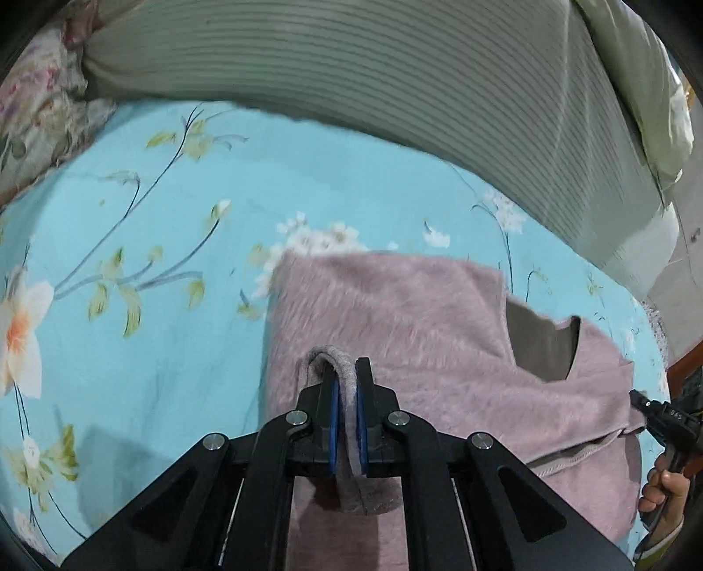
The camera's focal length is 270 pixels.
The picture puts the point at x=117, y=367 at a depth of 0.105m.
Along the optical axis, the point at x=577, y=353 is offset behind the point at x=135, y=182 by 0.079m.
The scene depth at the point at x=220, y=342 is 0.132m.
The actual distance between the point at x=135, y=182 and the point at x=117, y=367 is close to 0.139m.
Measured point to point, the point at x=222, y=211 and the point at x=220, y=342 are 0.089m apart.
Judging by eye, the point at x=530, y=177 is 0.264m from the camera.
